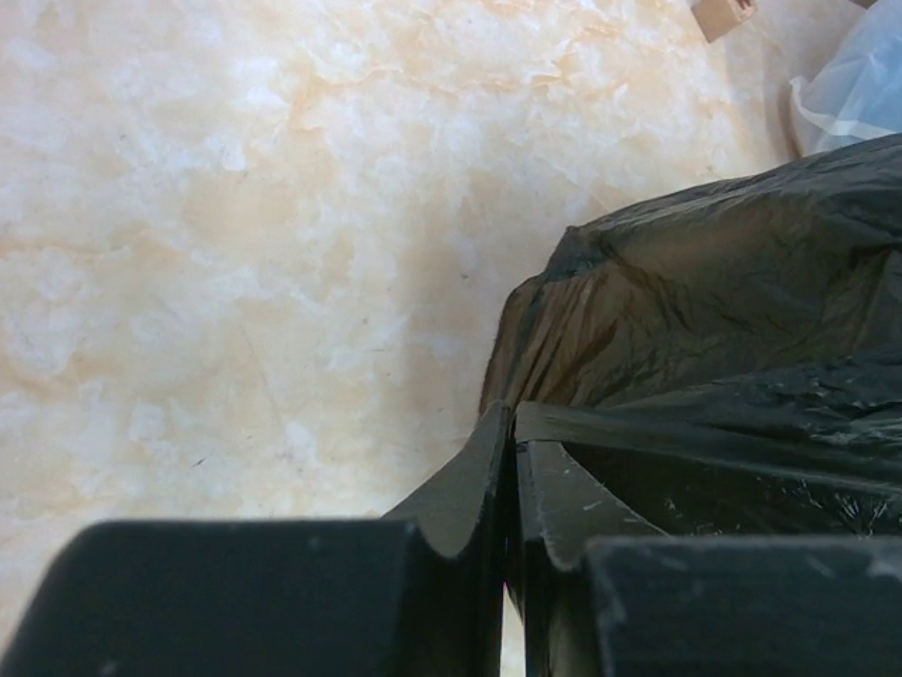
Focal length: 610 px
[INFO] fingers to the bagged bin located at (820, 320) forward along the tool axis (cm): 1.9
[INFO] the bagged bin located at (820, 320) left or right of hand: right
